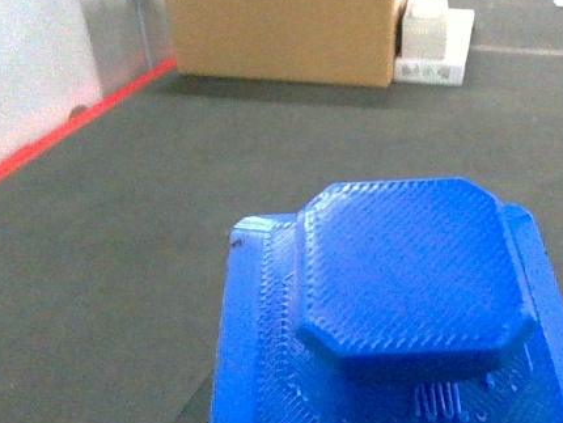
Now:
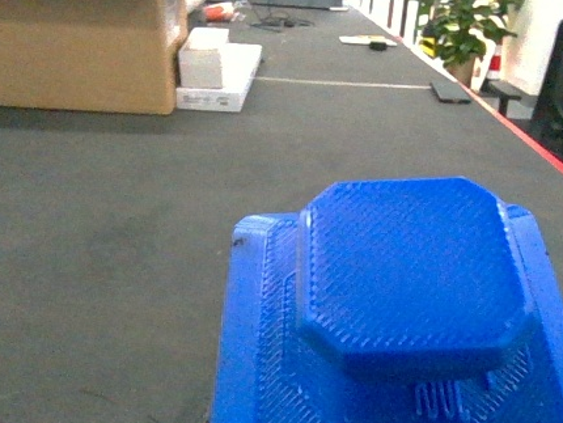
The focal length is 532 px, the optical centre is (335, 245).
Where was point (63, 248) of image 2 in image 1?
hidden
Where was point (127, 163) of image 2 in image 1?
[355, 139]
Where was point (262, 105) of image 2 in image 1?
[485, 78]
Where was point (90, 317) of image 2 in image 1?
hidden
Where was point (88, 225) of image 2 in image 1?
hidden
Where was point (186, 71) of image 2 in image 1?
[408, 40]
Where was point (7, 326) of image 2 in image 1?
hidden
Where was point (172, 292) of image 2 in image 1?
hidden
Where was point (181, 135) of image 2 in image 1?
[404, 110]
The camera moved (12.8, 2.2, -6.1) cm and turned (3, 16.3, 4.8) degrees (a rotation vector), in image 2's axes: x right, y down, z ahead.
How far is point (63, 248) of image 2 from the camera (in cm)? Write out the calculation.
Same point in image 1: hidden, so can't triangulate
Depth by eye ≈ 65.2 cm
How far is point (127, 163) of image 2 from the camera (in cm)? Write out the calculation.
Same point in image 1: (355, 139)
Lens distortion: small
With the camera's turn undone = (355, 139) rotated by (-3, -16.3, -4.8) degrees = (193, 170)
Disparity in x = 193 - 127 = 66 px
Pixels from centre = 193 - 335 = -142 px
Depth = (focal length * move right - pixels from centre * move ahead) / disparity = (532 * 12.8 - (-142) * (-6.1)) / 66 = (6809.6 - 866.2) / 66 = 5943.4 / 66 = 90.1 cm
